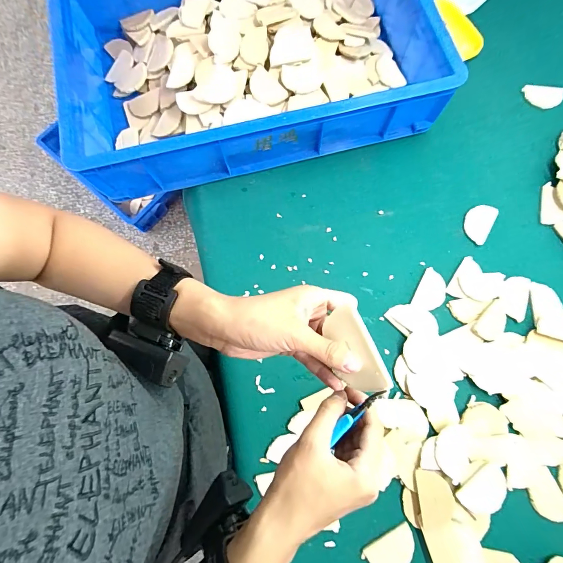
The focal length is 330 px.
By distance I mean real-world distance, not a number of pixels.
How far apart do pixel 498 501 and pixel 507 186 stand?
0.492m

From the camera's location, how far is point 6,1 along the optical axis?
173.7cm

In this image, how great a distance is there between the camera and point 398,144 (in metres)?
0.586

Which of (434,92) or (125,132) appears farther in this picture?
(125,132)

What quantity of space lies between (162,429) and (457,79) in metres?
0.589

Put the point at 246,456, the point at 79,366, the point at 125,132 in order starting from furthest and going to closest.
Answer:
the point at 125,132 > the point at 246,456 > the point at 79,366

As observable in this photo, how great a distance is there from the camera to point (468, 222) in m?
0.545

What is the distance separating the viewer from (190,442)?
0.345 metres

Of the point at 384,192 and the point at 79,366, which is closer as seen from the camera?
the point at 79,366

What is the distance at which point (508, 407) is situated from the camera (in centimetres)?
46.7

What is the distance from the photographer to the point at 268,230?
56.2cm

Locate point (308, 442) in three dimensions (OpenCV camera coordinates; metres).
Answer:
(0.020, 0.118, 0.241)

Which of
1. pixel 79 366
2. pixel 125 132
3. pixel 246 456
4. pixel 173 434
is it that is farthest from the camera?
pixel 125 132

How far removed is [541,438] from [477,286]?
23.0 cm

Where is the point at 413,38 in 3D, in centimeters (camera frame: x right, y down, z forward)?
(23.4, -43.1, 57.1)

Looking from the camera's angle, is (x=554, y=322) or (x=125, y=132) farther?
(x=125, y=132)

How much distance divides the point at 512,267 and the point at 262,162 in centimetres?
45.3

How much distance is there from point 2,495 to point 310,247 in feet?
1.526

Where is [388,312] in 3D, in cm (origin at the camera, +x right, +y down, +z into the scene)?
(16.9, 4.9, 51.6)

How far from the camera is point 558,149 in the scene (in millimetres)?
569

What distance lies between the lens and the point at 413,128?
0.579 m

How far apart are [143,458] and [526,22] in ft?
3.157

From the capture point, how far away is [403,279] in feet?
1.737
